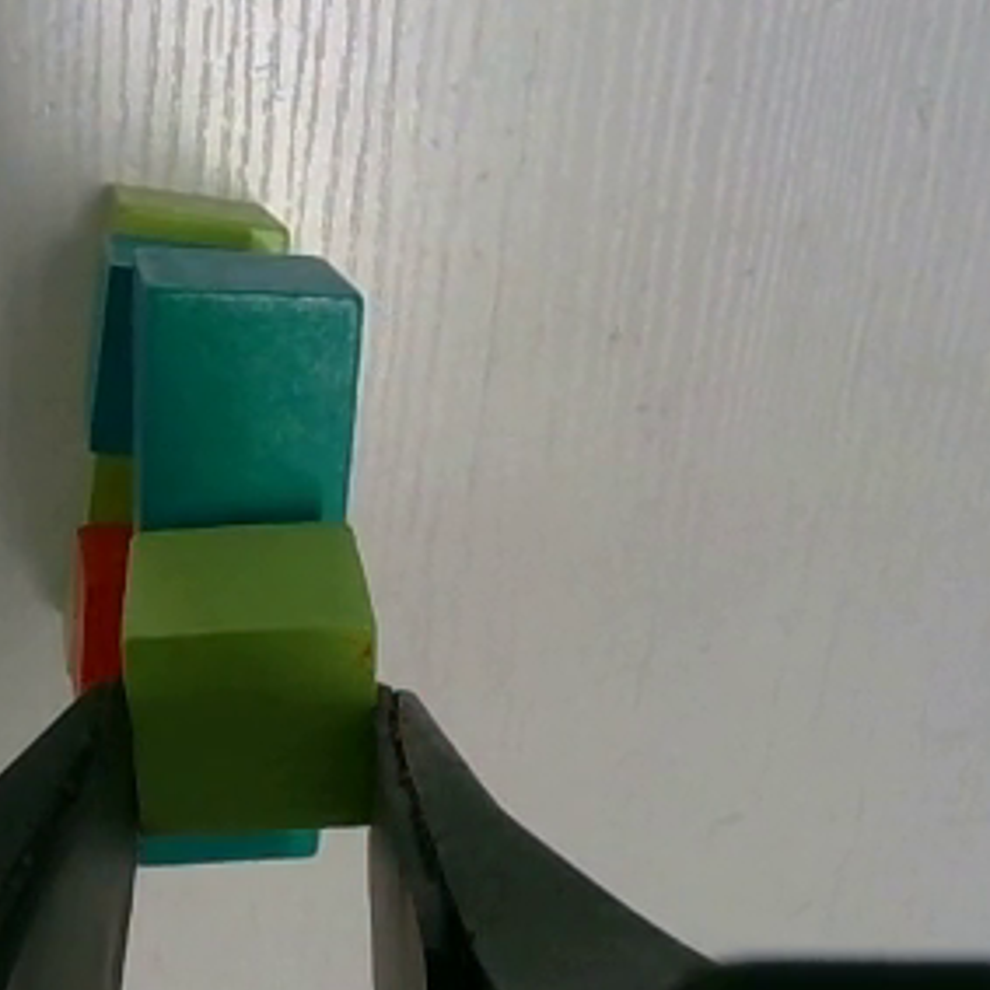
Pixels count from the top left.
distance camera the lime-green bottom block @ (250, 627)
(A) 9.2 centimeters
(B) 13.4 centimeters
Answer: (B)
Let's figure out how wide the teal cube @ (250, 337) is.
(A) 1.3 centimeters
(B) 4.6 centimeters
(C) 0.7 centimeters
(D) 2.4 centimeters
Answer: (D)
The lime-green bottom block @ (250, 627) less wide than 1 centimeter?
(A) Yes
(B) No
Answer: (B)
